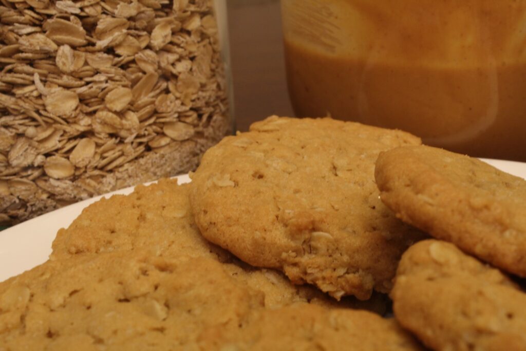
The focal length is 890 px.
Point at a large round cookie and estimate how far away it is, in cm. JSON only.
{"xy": [174, 240], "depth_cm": 19.9}
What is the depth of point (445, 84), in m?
0.239
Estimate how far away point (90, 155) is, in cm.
23.1
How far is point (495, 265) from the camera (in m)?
0.160
